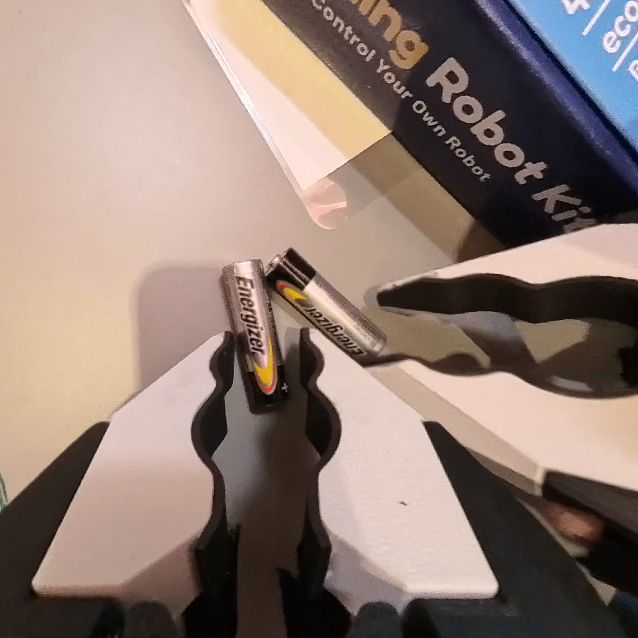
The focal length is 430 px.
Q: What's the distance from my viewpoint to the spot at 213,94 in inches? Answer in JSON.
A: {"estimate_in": 6.2}
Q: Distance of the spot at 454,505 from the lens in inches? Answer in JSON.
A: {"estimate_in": 2.9}
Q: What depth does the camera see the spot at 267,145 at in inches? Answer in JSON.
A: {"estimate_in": 6.4}
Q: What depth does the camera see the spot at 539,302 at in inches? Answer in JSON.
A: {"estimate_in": 5.0}
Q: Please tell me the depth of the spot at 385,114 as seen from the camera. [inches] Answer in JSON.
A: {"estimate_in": 6.8}
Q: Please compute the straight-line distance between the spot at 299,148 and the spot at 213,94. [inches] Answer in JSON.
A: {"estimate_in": 1.3}
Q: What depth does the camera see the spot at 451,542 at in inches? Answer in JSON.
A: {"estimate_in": 2.7}
